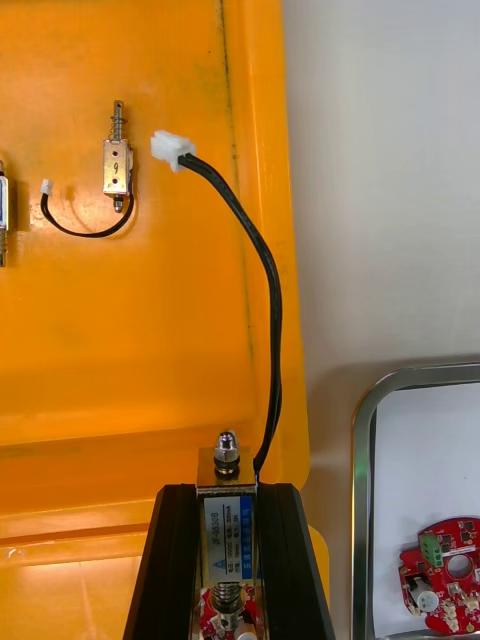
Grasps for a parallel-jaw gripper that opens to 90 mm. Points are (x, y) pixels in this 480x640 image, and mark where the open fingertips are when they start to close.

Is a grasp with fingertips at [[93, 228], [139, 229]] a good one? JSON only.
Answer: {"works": false, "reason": "misses"}

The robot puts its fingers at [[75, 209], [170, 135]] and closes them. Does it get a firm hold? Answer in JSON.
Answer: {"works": false, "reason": "blocked"}

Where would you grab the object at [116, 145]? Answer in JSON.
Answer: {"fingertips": [[89, 167], [154, 179]]}

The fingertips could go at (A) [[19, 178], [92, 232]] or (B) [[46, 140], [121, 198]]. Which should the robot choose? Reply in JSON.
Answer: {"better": "A", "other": "misses"}

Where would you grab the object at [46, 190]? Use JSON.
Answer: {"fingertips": [[33, 209], [78, 206]]}

